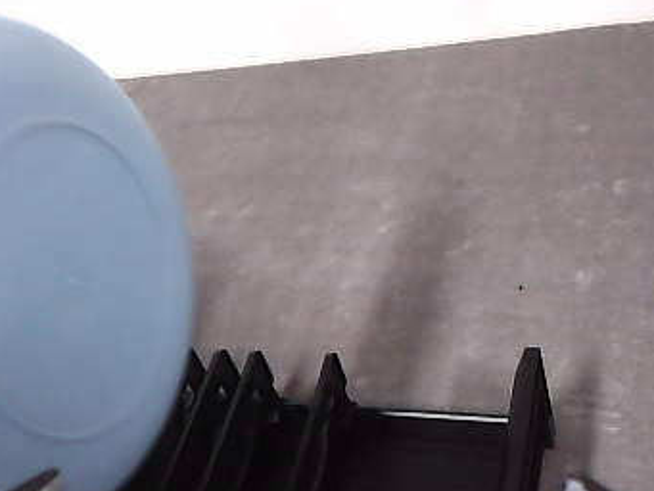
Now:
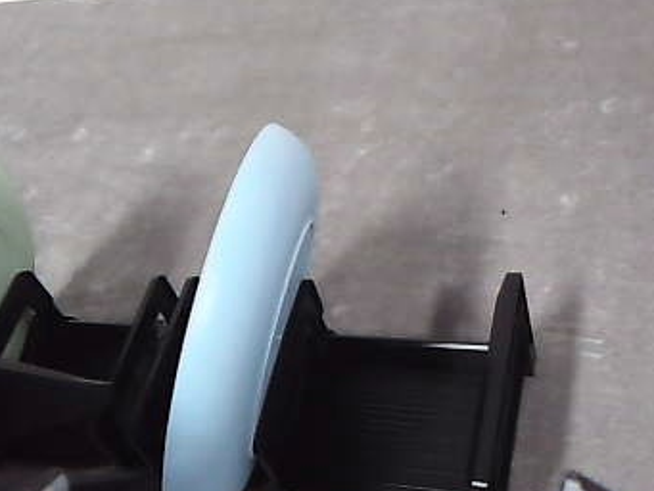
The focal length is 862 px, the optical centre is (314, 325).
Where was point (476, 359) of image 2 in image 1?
[496, 431]
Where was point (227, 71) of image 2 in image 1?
[253, 153]
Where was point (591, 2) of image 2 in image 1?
[602, 88]
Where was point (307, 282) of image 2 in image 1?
[332, 356]
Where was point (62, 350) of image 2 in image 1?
hidden
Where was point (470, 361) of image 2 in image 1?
[490, 433]
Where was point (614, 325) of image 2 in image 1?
[631, 399]
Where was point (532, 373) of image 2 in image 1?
[552, 445]
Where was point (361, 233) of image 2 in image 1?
[382, 307]
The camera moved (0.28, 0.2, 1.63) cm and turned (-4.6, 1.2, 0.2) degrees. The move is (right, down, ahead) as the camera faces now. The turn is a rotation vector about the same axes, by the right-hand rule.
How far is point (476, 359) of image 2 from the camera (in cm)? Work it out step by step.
Match in image 1: (496, 431)
Lens distortion: small
Corrected for the turn = (496, 431) rotated by (4.6, -1.2, -0.2) degrees = (476, 360)
Parallax in y = 360 - 359 = 1 px, too small to triangulate
Estimated depth ≈ 48.0 cm
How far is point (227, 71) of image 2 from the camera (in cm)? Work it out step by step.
Match in image 1: (253, 153)
Lens distortion: small
Corrected for the turn = (253, 153) rotated by (4.6, -1.2, -0.2) degrees = (233, 80)
Parallax in y = 80 - 71 = 9 px, too small to triangulate
Estimated depth ≈ 73.5 cm
